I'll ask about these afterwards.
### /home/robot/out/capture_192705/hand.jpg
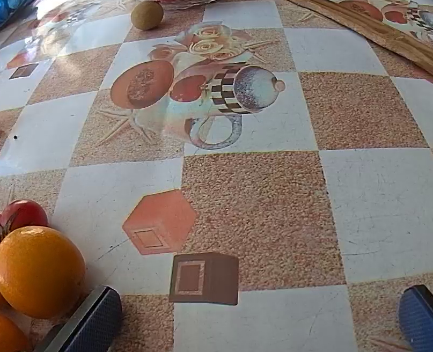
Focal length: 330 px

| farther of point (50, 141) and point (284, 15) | point (284, 15) |
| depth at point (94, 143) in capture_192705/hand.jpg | 17.0 cm |
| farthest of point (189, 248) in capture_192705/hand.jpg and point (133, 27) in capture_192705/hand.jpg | point (133, 27) in capture_192705/hand.jpg |
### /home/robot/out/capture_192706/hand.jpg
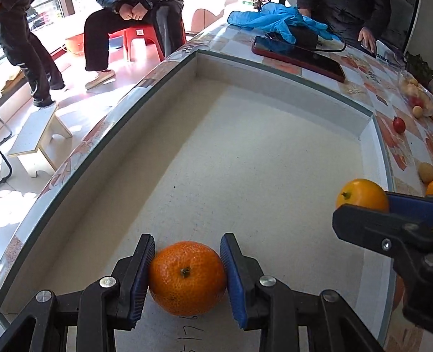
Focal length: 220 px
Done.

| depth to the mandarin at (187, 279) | 8.4 cm |
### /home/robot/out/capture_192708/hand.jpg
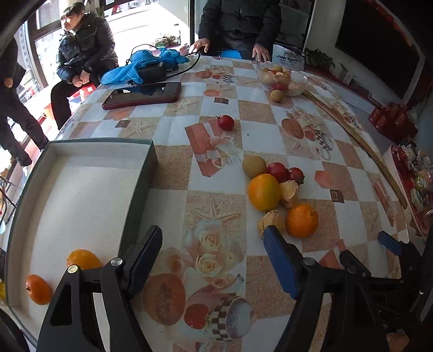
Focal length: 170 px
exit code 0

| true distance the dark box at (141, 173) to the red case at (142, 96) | 20.6 cm |
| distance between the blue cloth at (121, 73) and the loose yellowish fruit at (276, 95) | 35.4 cm |
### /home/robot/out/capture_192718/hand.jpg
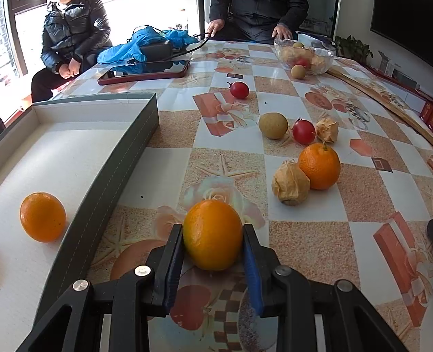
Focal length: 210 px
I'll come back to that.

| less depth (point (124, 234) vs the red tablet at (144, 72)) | point (124, 234) |
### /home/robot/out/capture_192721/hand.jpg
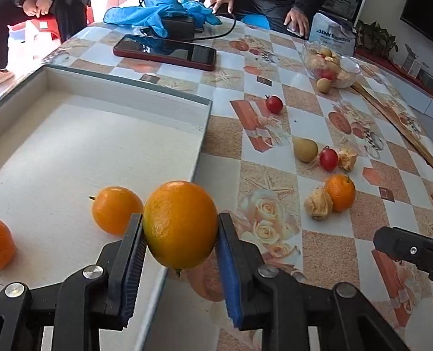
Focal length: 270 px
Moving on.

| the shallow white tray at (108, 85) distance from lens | 26.2 cm |
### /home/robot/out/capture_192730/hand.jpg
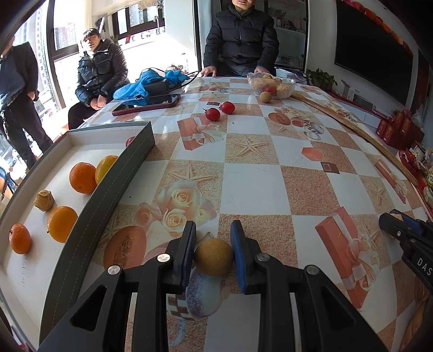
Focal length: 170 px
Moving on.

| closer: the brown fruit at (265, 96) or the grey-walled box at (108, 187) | the grey-walled box |
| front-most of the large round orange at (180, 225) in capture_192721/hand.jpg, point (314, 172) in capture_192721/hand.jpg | the large round orange at (180, 225) in capture_192721/hand.jpg |
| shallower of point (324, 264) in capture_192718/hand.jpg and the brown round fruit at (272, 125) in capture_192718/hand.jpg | point (324, 264) in capture_192718/hand.jpg |
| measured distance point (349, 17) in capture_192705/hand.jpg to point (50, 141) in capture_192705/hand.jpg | 23.0 cm |
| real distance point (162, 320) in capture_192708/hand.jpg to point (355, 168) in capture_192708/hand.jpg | 35.1 cm |
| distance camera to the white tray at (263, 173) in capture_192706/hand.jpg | 16.5 cm |
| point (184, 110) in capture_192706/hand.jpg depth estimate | 19.9 cm |
